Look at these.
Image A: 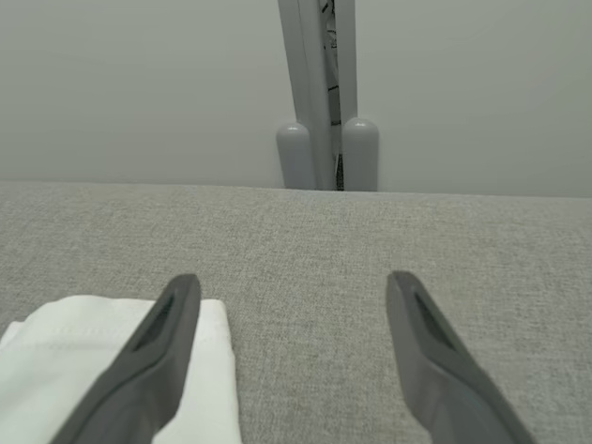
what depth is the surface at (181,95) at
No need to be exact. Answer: 20 in from the camera.
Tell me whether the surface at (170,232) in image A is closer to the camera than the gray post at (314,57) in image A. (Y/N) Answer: Y
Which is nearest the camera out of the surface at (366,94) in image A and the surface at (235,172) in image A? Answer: It looks like the surface at (366,94) in image A is nearer.
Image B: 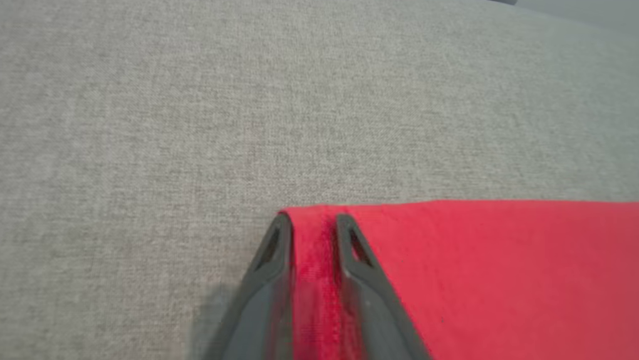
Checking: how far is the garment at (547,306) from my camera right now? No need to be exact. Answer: About 4 in.
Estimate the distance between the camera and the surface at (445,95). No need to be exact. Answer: About 6 in.
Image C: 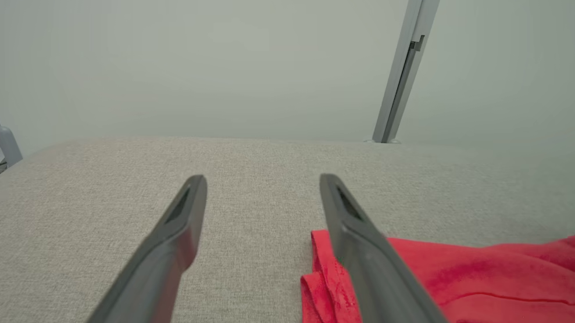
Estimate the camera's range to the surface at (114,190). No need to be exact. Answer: Looks like 11 in.
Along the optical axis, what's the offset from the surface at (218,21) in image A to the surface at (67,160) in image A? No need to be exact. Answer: Depth difference is 7 in.
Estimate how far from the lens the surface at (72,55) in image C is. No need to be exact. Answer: Roughly 24 in from the viewpoint.
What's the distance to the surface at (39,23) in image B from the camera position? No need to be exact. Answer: Roughly 5 in from the viewpoint.
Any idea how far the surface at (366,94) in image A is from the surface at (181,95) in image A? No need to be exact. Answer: About 8 in apart.
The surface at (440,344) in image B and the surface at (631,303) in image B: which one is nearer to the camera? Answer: The nearer one is the surface at (440,344) in image B.
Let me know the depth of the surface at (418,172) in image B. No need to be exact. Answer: It's roughly 5 in from the lens.
